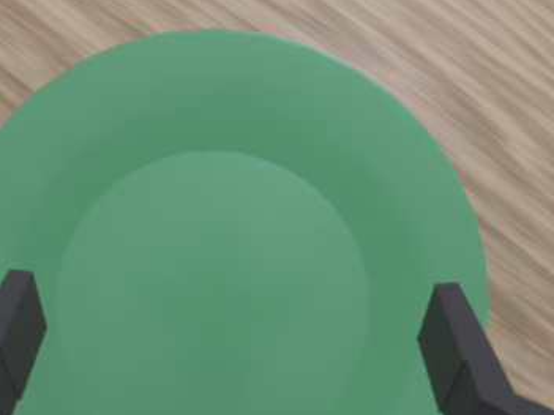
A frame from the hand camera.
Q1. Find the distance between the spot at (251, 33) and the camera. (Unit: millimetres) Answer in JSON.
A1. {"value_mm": 231}

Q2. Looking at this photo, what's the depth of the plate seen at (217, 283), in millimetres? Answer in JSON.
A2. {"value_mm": 239}

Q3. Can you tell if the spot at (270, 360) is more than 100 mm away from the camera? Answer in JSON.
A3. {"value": true}

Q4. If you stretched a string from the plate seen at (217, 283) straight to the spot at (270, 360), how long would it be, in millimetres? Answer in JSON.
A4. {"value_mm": 42}

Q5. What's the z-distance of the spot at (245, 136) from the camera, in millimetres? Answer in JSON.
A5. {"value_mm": 242}

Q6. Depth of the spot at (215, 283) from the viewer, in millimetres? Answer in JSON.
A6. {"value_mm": 239}

